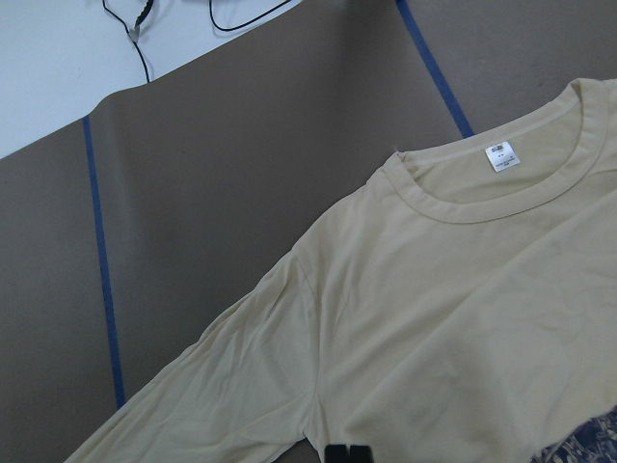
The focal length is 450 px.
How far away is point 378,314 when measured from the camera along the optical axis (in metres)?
0.378

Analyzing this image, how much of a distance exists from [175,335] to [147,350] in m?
0.033

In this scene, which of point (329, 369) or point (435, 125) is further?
point (435, 125)

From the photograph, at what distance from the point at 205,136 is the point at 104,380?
0.898 ft

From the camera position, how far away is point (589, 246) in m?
0.343

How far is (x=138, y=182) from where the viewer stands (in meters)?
0.505

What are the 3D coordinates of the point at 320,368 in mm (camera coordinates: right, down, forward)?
(9, 118, 379)

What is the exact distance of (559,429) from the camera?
31.8 centimetres

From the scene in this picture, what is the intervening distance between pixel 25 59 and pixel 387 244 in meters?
0.782

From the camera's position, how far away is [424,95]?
0.428 m

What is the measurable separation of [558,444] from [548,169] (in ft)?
0.694

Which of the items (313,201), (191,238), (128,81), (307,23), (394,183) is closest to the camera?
(394,183)

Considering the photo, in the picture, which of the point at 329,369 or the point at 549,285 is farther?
the point at 329,369

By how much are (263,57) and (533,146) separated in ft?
0.977

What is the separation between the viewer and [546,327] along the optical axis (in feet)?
1.098

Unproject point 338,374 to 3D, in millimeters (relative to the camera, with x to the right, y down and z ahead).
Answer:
(24, 120, 371)

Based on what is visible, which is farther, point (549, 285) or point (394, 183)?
point (394, 183)

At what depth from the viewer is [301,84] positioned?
0.475 metres

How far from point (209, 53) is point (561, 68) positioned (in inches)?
14.69

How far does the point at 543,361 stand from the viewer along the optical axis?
0.328m

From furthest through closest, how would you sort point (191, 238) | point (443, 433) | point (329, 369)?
point (191, 238) → point (329, 369) → point (443, 433)

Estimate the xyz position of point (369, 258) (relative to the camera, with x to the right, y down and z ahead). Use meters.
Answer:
(0.053, 0.026, 0.396)

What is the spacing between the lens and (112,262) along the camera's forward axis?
484 mm
